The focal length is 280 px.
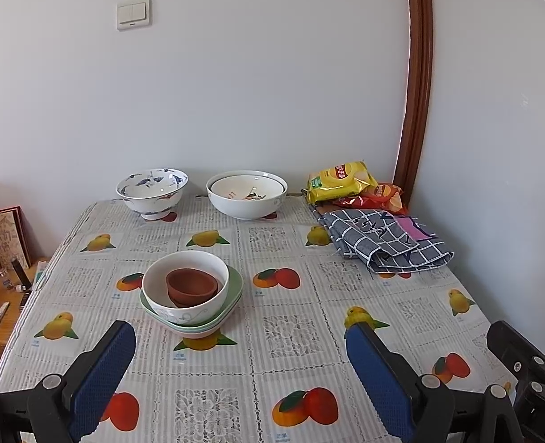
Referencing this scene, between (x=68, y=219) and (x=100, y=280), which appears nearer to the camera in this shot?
(x=100, y=280)

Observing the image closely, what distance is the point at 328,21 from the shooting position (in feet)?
1.952

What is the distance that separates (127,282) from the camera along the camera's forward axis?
429mm

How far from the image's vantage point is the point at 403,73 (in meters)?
0.702

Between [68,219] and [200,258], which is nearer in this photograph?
[200,258]

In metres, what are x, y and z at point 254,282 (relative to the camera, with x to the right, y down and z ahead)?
(-0.031, 0.105, 0.465)

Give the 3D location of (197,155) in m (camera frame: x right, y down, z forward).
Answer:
(-0.200, -0.181, 0.711)

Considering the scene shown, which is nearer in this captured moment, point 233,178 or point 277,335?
point 277,335

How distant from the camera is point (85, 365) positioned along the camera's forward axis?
0.216 feet

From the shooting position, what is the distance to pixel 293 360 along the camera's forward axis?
33.5cm

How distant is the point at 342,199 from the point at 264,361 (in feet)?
1.621

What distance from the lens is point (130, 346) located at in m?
0.098

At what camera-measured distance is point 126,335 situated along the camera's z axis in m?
0.095

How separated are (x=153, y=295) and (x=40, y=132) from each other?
2.122ft

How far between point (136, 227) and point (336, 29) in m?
0.742

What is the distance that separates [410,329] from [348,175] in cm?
42.0

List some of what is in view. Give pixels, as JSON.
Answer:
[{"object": "large white bowl", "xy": [247, 197]}, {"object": "blue-patterned footed bowl", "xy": [153, 192]}, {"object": "folded checked cloth", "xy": [384, 241]}, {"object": "wooden side table", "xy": [0, 326]}]

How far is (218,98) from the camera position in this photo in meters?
0.652
